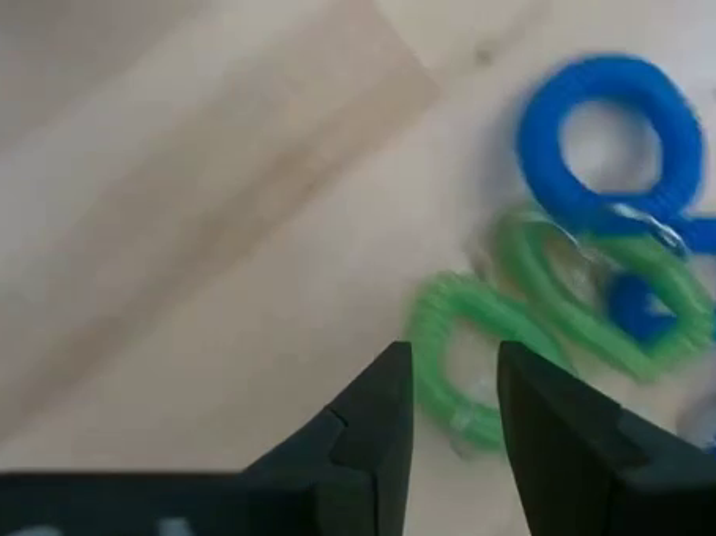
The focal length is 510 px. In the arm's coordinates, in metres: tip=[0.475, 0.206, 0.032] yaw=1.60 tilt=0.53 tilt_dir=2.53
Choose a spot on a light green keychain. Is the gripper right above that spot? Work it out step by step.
Light green keychain: at (639, 253)
Where the gripper would land: (430, 364)
Error right in the picture: about 0.049 m
Error up in the picture: about 0.027 m
Picture right, in the arm's axes = (cos(yaw), sin(yaw)) = (cos(1.60), sin(1.60)) = (-0.029, 1.000)
Picture up, in the arm's axes = (-sin(yaw), cos(yaw)) = (-1.000, -0.029)
Move = error right * picture right + error up * picture up = 0.049 * (-0.029, 1.000) + 0.027 * (-1.000, -0.029) = (-0.028, 0.048) m
Target = tip + move = (0.475, 0.206) + (-0.028, 0.048) = (0.447, 0.254) m
Distance to move = sqrt((-0.028)^2 + 0.048^2) = 0.056 m
Lined up (within 0.02 m)? 0.056 >= 0.02, so no
